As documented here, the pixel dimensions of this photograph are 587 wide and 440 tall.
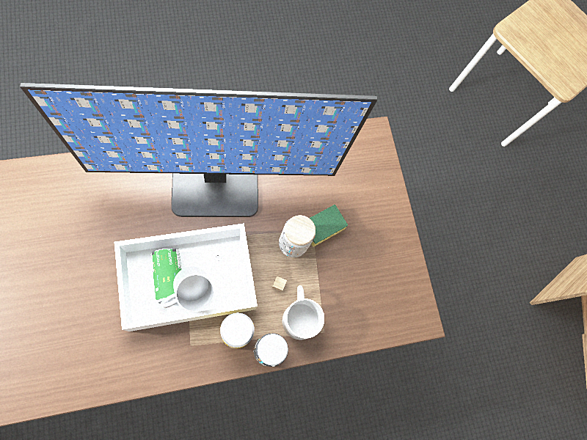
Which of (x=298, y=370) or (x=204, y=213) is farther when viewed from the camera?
(x=298, y=370)

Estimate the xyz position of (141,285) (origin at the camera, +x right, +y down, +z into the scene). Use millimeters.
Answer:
(-366, 158, 1147)

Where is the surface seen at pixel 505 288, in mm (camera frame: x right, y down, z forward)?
(963, 312, 2173)

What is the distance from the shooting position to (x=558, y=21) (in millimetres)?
2055

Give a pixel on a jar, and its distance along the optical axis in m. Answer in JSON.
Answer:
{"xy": [297, 236], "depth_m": 1.090}

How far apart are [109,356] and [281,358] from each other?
0.406 metres

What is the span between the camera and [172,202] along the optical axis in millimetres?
1208

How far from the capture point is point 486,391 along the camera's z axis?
2031 millimetres

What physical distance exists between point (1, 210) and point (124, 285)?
1.229 ft

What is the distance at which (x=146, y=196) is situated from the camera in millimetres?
1214

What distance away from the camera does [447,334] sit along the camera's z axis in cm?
208.0

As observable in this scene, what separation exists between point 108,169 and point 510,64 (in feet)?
7.353

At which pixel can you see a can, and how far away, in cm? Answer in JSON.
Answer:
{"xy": [237, 330], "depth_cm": 104.2}

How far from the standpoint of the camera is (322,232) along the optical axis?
3.951 ft

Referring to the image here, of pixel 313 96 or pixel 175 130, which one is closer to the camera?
pixel 313 96

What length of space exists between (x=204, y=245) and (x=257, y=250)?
132mm

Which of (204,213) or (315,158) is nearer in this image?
(315,158)

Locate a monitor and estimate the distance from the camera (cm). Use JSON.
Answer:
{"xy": [203, 137], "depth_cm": 96.2}

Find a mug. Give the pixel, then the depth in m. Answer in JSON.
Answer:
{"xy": [191, 290], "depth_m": 1.096}

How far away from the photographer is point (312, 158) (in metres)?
1.084

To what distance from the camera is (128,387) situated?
3.559 feet
